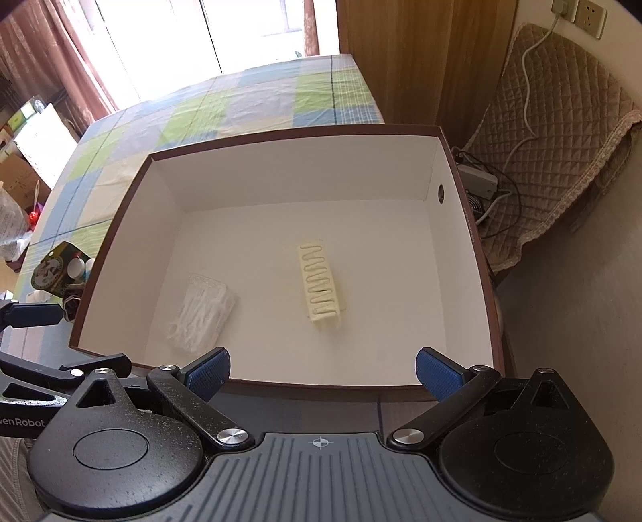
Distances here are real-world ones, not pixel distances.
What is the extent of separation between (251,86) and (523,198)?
0.69 m

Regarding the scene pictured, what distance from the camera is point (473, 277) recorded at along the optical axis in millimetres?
206

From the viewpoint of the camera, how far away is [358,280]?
31.8 cm

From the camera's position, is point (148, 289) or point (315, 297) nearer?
point (315, 297)

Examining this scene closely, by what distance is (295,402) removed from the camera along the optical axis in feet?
0.88

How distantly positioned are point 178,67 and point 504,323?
214.2cm

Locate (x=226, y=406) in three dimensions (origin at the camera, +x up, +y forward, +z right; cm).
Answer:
(-12.8, 27.1, -9.3)

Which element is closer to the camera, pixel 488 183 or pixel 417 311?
pixel 417 311

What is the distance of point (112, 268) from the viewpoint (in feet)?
0.83

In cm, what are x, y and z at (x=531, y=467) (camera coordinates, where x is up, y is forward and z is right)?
(-3.7, 3.9, 4.1)

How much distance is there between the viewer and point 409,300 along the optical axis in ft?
0.99

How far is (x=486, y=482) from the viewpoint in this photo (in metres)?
0.04

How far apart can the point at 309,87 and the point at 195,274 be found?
453 millimetres

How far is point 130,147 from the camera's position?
0.52 m

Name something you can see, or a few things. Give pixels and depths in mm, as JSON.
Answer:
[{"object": "box", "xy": [477, 281], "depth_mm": 196}, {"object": "floss-pick pack", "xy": [202, 313], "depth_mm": 294}]

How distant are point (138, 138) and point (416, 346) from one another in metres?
0.67

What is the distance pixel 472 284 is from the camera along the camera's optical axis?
0.677 feet
